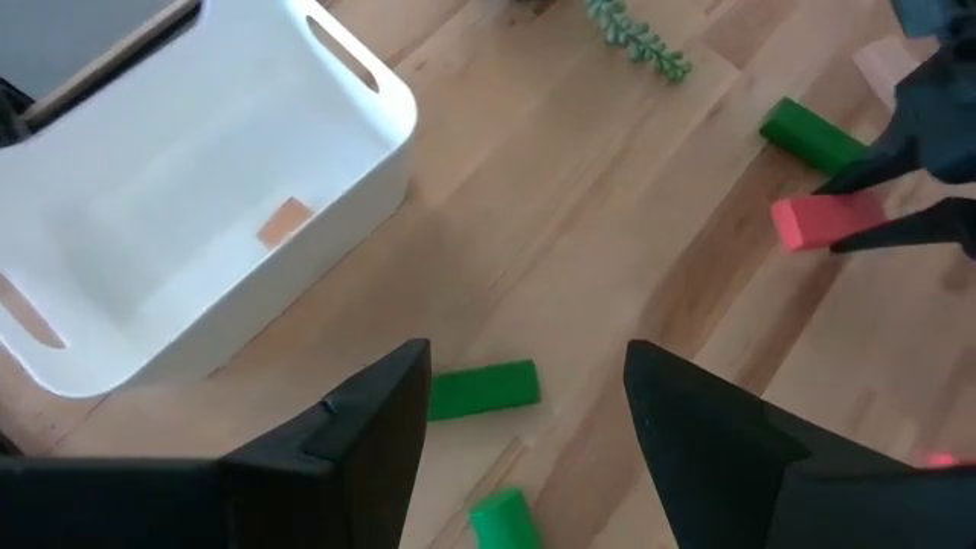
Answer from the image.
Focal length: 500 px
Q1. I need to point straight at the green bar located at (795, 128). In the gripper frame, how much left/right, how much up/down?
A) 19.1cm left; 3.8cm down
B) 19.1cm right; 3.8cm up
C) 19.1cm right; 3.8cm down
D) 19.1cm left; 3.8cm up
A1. B) 19.1cm right; 3.8cm up

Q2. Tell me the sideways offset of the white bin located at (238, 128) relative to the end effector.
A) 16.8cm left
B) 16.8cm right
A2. A) 16.8cm left

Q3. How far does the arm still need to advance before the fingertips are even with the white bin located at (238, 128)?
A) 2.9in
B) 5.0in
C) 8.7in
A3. C) 8.7in

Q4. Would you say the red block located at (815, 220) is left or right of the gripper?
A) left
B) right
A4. B) right

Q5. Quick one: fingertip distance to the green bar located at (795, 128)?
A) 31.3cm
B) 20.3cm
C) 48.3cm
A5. A) 31.3cm

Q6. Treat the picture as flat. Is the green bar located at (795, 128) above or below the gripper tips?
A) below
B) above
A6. B) above

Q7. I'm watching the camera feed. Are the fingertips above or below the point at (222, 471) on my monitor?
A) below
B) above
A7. B) above

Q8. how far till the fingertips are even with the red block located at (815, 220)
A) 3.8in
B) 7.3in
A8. B) 7.3in

